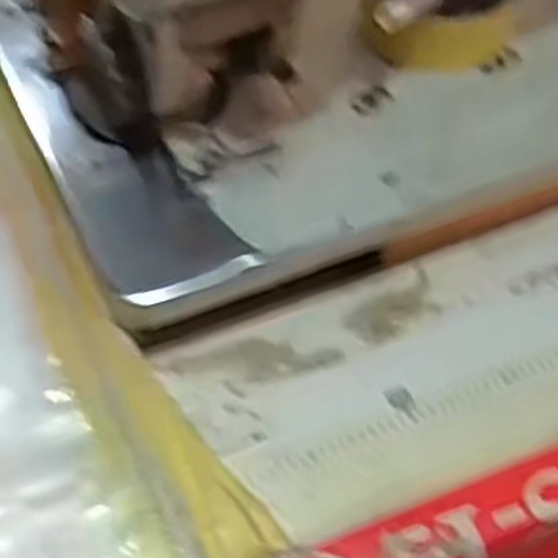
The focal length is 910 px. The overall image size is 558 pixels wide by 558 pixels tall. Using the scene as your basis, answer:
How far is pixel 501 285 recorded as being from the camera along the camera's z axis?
467 millimetres

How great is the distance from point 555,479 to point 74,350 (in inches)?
8.41

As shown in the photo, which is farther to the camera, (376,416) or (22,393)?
(376,416)

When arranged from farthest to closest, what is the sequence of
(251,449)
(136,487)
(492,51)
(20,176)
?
1. (492,51)
2. (20,176)
3. (251,449)
4. (136,487)

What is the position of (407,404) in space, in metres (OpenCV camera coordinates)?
(0.058, 0.058, 0.420)

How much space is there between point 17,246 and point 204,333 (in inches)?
3.89

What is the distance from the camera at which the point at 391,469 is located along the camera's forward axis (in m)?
0.401

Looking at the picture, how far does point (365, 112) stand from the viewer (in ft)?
1.521

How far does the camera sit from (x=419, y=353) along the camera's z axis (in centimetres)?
43.5

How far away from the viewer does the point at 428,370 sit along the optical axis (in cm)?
42.9

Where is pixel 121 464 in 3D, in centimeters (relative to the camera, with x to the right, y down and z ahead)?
(-6.4, 7.5, 35.9)

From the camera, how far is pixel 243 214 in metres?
0.411

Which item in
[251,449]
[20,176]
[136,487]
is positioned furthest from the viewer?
[20,176]

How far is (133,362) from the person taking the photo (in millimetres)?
392

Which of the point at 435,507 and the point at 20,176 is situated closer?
the point at 435,507

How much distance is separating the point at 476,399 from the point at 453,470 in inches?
1.49

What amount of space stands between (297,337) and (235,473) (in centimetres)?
8.0

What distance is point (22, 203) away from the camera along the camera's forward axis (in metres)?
0.427

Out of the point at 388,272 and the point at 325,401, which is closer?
the point at 325,401

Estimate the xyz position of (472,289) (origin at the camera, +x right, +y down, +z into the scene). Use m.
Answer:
(0.096, 0.006, 0.464)

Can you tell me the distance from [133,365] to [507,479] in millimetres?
167

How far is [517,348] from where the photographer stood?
1.454 ft

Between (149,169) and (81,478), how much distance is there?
0.516ft
